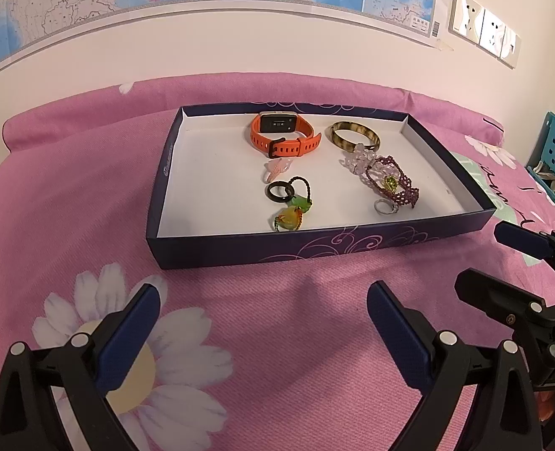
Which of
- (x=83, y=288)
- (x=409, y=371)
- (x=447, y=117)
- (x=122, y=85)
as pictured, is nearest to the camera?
(x=409, y=371)

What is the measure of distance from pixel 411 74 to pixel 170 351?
48.2 cm

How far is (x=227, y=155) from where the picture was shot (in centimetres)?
23.6

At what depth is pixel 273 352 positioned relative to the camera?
12.7 cm

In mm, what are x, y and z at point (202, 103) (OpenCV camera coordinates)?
(-100, -164, 309)

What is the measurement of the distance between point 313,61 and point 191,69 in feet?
0.568

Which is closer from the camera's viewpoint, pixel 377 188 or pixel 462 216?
pixel 462 216

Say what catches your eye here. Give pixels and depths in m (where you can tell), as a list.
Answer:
- dark blue box lid [302, 246]: 0.157 m
- small pink charm [277, 168]: 0.223 m
- orange watch [281, 135]
- pink bedspread [286, 340]: 0.133 m
- cord [308, 188]
- small silver ring [384, 207]

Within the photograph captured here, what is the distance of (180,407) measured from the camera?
0.099 meters

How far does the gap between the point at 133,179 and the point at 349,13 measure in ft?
1.151

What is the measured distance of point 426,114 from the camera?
369 mm

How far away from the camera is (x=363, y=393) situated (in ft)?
0.371

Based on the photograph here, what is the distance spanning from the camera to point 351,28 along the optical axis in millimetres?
278

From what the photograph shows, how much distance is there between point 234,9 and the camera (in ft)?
0.792

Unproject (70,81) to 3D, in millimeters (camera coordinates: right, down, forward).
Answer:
(-308, -213, 247)

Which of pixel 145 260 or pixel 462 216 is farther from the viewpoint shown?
pixel 462 216

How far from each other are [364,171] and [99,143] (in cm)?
29.0

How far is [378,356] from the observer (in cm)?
12.8
